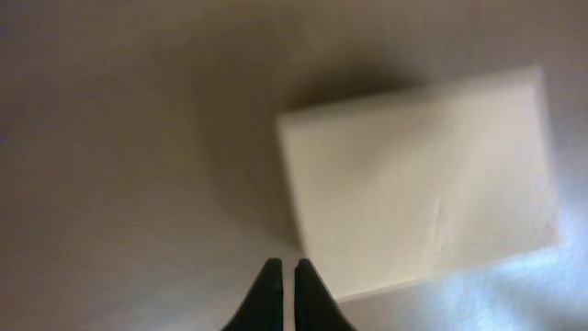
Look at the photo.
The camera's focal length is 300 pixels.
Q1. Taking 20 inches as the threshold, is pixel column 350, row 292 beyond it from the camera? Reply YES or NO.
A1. NO

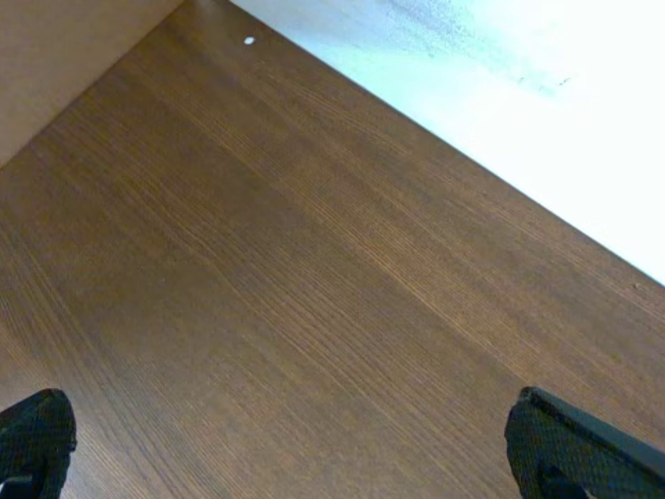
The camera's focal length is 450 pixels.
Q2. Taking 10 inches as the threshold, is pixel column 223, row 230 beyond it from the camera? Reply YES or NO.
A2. YES

